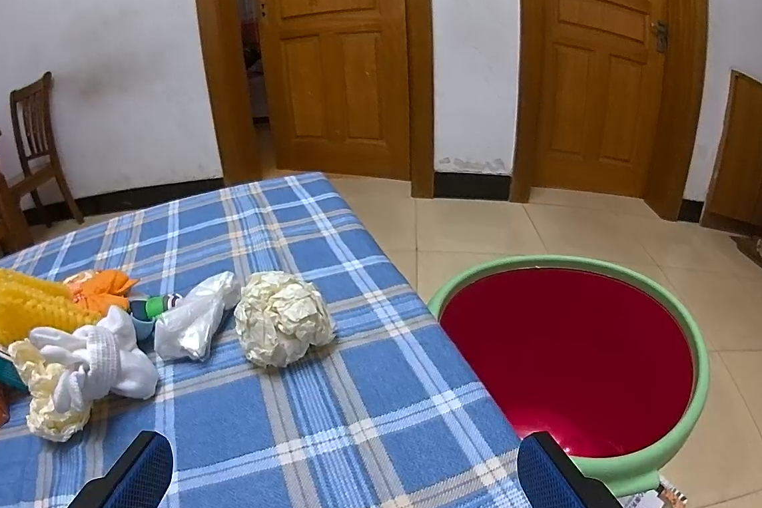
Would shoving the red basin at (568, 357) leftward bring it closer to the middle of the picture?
yes
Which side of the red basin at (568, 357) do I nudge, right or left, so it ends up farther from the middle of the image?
left
